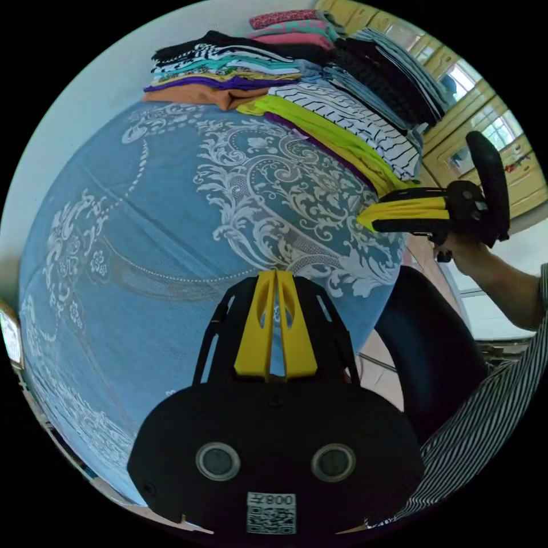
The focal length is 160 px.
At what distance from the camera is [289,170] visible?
0.241 metres

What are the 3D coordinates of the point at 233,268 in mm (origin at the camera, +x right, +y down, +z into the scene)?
(-58, -16, 208)

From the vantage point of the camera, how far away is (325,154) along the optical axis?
10.30 inches

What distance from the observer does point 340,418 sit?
1.59 inches

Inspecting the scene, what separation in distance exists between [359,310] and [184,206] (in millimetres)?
314

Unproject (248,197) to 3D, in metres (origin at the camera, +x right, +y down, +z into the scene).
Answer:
(-0.043, -0.126, 0.223)

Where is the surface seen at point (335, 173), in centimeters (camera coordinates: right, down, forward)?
(11.2, -20.5, 25.7)

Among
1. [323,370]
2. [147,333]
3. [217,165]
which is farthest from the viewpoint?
[217,165]

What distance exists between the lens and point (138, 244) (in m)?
0.189

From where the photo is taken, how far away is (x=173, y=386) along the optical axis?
0.567ft

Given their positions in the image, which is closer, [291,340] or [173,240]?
[291,340]

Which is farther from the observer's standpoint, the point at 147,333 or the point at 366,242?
the point at 366,242

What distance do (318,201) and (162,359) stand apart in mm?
340

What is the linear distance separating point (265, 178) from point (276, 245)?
12.1 cm

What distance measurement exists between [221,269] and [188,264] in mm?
49

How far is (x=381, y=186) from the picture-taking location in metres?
0.242

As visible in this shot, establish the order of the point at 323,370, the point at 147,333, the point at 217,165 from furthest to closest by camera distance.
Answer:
1. the point at 217,165
2. the point at 147,333
3. the point at 323,370

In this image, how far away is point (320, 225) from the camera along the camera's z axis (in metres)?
0.236

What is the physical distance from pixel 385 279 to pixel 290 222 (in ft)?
0.623

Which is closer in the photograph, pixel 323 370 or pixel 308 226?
pixel 323 370

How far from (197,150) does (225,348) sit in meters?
0.334

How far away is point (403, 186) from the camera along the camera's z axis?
219 mm

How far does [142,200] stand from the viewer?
0.639ft
